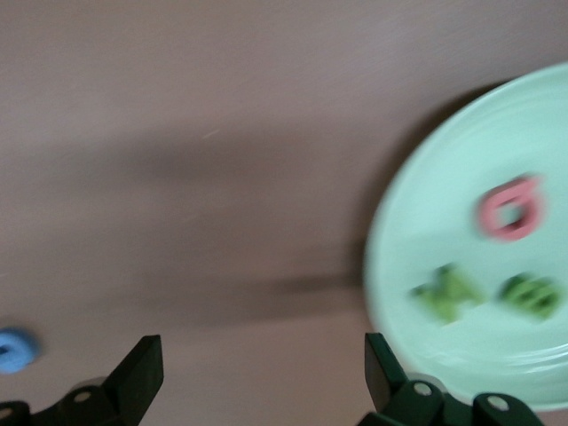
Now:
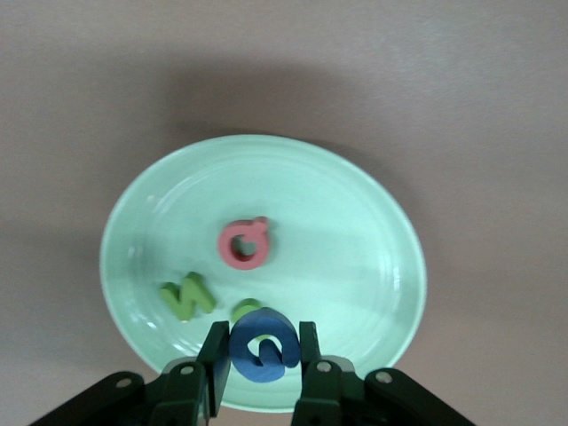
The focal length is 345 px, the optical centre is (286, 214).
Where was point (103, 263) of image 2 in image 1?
[372, 277]
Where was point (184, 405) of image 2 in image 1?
on the gripper
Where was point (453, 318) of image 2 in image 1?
out of view
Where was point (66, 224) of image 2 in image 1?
[293, 255]
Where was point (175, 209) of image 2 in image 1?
[423, 197]
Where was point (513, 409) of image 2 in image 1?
out of view
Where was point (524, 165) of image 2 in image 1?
out of view
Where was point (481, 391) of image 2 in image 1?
out of view
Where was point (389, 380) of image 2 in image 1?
on the gripper
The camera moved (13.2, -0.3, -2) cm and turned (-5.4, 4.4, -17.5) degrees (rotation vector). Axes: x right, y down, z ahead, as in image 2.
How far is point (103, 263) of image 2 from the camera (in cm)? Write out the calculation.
In image 1: (372, 277)
Lens distortion: small
Without the rotation = (372, 277) rotated by (5.4, -4.4, 17.5) degrees = (326, 262)
Parallax in x = 326 - 103 = 223 px
Pixels from centre = 326 - 286 = 40 px
Depth = (focal length * move right - pixels from centre * move ahead) / parallax = (345 * 13.2 - 40 * (-2)) / 223 = (4554 - (-80)) / 223 = 4634 / 223 = 20.8 cm
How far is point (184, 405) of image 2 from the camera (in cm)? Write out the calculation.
In image 1: it moves with the camera, so can't triangulate
Estimated depth ~ 9.1 cm
